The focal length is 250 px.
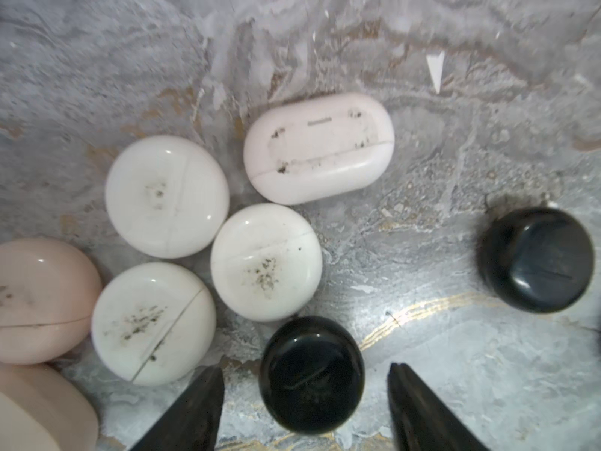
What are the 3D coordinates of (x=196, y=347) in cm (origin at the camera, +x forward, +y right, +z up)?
(10.4, -4.2, -4.7)

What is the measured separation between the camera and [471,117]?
125 millimetres

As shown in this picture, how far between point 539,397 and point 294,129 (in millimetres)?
182

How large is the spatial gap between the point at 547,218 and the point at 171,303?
0.17m

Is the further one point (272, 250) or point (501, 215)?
point (501, 215)

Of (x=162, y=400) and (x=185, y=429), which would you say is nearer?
(x=185, y=429)

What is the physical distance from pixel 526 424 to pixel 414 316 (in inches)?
3.39

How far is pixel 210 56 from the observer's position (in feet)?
0.39

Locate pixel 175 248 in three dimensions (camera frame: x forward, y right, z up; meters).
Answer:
(0.102, -0.050, -0.009)

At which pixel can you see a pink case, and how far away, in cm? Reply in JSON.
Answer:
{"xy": [17, 410], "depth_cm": 9.8}

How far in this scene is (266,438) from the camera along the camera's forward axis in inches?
4.84

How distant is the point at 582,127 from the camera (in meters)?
0.13

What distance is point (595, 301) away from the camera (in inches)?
5.17

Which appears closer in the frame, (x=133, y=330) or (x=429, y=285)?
(x=133, y=330)

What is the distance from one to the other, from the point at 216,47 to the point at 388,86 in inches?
3.24

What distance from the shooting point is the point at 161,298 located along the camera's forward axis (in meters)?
0.10

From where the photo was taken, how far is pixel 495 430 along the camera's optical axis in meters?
0.13

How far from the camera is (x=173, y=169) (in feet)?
0.33
